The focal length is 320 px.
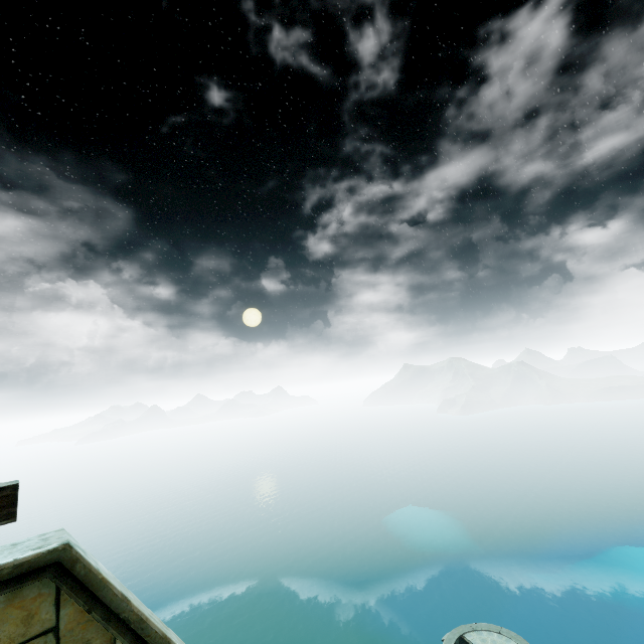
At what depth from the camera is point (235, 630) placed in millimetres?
64438

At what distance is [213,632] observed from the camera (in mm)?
65500

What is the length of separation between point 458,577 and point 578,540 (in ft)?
103

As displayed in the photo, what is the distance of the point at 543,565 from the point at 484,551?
36.6ft

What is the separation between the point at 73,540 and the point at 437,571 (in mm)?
89610

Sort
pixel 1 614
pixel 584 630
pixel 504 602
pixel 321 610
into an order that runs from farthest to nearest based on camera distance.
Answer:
pixel 321 610
pixel 504 602
pixel 584 630
pixel 1 614

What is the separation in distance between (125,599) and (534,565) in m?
91.9

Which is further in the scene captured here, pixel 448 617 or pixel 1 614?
pixel 448 617

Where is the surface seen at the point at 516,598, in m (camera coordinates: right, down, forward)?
(36.00, 51.07, 59.53)

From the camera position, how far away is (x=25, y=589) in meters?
3.77

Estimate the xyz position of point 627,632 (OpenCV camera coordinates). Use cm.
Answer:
(4677, 4754, 4931)

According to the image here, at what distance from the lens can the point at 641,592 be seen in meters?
53.3

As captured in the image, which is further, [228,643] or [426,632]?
[228,643]

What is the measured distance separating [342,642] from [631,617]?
4755cm

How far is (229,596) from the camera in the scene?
7256cm

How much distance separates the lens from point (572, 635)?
5191 centimetres

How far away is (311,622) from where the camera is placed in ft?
207

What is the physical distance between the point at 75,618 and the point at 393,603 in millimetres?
85713

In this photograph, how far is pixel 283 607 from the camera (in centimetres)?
6862

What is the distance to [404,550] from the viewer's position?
78188mm

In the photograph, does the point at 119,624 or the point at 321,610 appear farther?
the point at 321,610

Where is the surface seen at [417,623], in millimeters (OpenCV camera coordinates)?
(17793, 56390, 60250)

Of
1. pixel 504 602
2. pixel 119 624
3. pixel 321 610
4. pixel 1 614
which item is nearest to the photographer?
pixel 1 614
